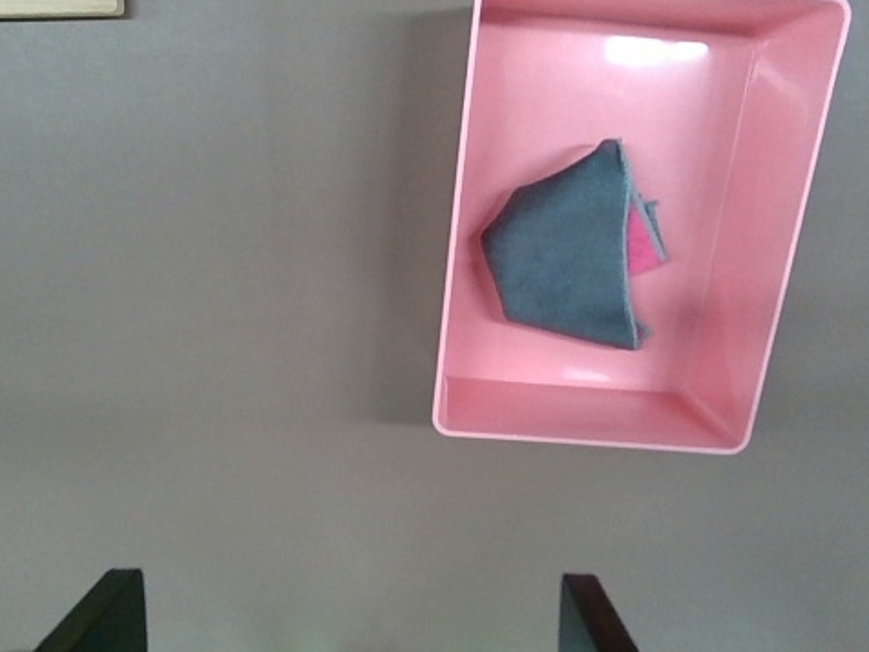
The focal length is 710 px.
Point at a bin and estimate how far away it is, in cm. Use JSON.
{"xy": [776, 205], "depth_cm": 50.8}
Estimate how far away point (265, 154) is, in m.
0.563
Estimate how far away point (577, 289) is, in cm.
56.2
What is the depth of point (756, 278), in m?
0.525
